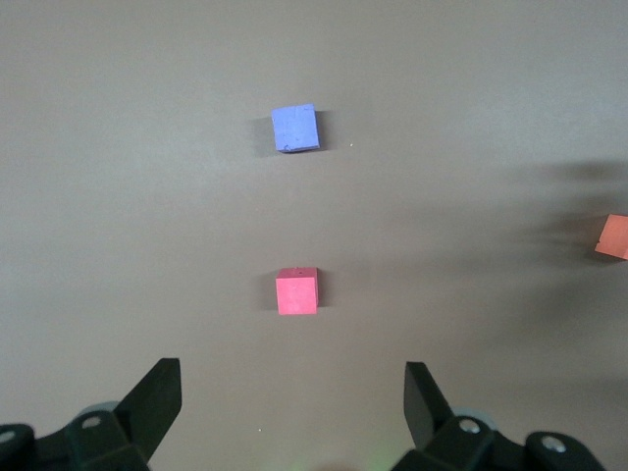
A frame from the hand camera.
Operator: Reading the image from its top edge downward, does the purple-blue cube at [294, 129] come before the pinkish-red cube at [295, 291]?
Robot: yes
Operator: Turn the image a quarter turn anticlockwise: which of the pinkish-red cube at [295, 291] or the purple-blue cube at [294, 129] is then nearer the left-hand edge?
Robot: the purple-blue cube
